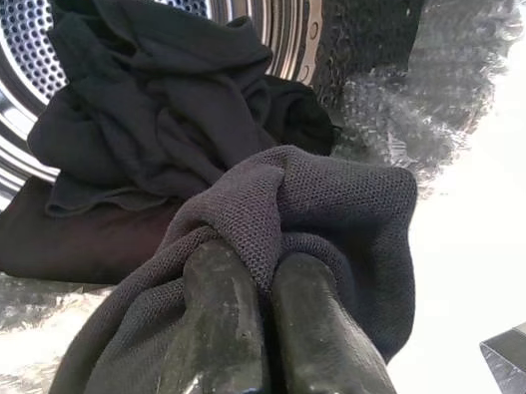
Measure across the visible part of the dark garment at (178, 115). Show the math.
True size ≈ 22.1 cm
Opposite edges: (54, 97), (332, 139)
Apparent size = sqrt((332 - 54)^2 + (139 - 97)^2) = 281 px
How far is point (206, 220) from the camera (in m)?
0.095
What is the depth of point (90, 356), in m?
0.110
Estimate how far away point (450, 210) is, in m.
0.213
